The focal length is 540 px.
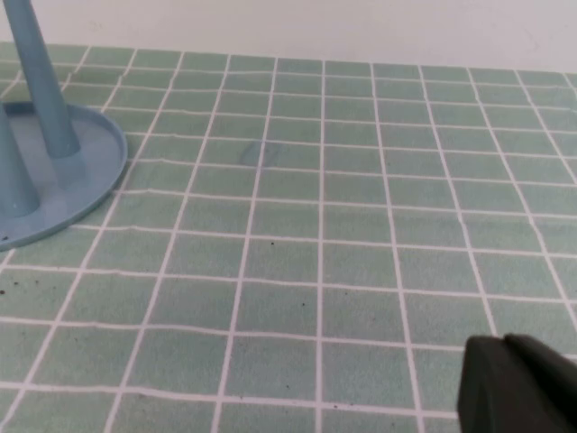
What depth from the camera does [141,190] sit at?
1.292ft

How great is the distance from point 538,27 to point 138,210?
42.3cm

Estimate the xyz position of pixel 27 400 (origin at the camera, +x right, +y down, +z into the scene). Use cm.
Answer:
(-12.1, 8.4, 26.3)

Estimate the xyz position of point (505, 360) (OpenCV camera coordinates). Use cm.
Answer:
(4.1, 2.5, 10.1)

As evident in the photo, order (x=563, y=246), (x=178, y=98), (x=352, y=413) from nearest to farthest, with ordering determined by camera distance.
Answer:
(x=352, y=413) → (x=563, y=246) → (x=178, y=98)

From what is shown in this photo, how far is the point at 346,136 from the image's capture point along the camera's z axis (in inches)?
18.12

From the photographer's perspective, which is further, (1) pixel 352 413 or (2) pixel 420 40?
(2) pixel 420 40

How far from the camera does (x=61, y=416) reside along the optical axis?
0.844 ft

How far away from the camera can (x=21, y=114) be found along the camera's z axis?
1.522ft

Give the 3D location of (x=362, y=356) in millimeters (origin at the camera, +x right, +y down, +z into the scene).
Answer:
(43, 71, 290)

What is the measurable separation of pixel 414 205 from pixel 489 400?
1.015 ft

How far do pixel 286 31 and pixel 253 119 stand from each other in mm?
132

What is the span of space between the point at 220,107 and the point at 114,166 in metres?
0.124

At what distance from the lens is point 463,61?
1.839 feet

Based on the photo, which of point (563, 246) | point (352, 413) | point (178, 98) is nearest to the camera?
point (352, 413)

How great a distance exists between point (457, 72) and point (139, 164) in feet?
1.096

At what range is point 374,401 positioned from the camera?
10.67 inches

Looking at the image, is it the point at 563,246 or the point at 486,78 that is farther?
the point at 486,78

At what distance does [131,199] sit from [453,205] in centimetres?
23.0

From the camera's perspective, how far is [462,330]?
0.308 meters

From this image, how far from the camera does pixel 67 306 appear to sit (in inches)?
12.18

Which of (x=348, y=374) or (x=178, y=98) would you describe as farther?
(x=178, y=98)

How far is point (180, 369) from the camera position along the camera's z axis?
0.280 m
